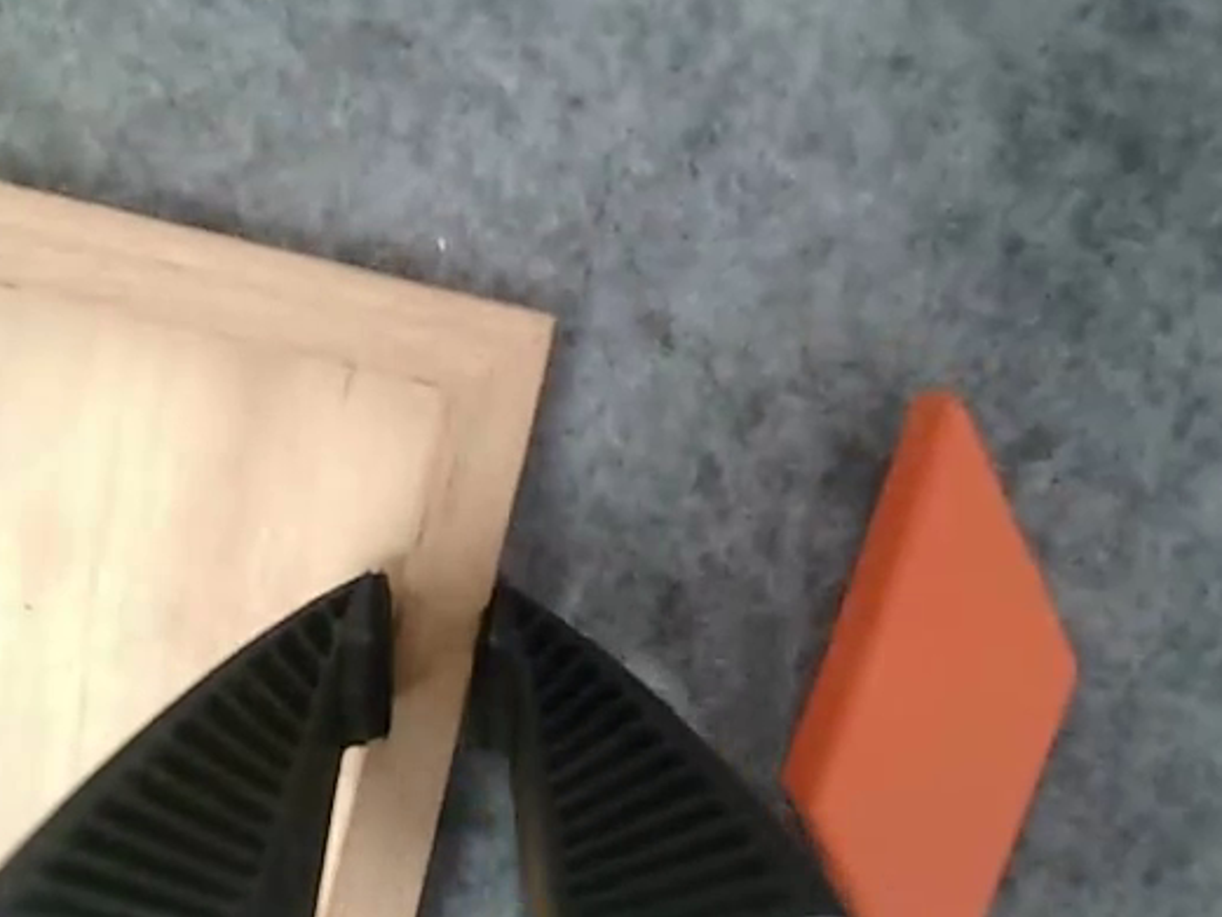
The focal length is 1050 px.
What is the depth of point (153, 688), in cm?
12.2
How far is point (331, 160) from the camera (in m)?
0.117
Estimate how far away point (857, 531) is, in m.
0.123
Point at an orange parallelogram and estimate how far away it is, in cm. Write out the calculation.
Location: (927, 688)
Edges: (822, 657), (1055, 739)
Size in pixels = √((1055 - 822)² + (739 - 657)²) = 247 px
True size ≈ 2.7 cm
Distance = focal length · true size / size in pixels = 1050 · 2.7 / 247 = 11.5 cm
